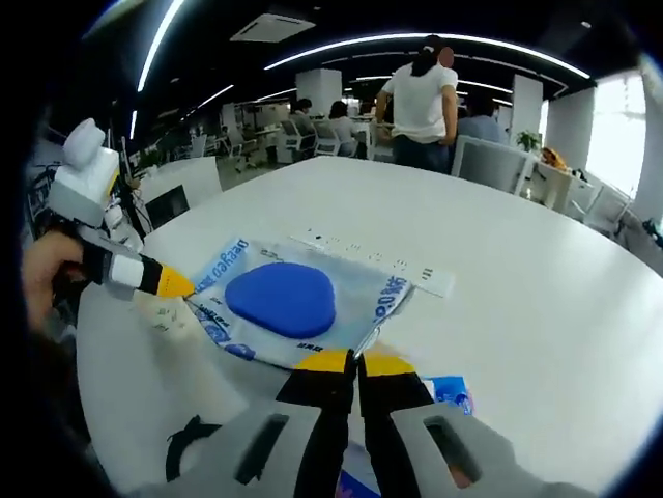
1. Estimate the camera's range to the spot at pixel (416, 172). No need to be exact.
743 mm
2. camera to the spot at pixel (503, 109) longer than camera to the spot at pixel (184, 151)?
no
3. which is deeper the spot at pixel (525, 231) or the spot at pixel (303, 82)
the spot at pixel (303, 82)
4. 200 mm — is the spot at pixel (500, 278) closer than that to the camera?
no
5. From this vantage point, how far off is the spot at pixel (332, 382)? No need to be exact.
77 mm
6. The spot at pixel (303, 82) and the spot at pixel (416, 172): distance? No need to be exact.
4616 mm
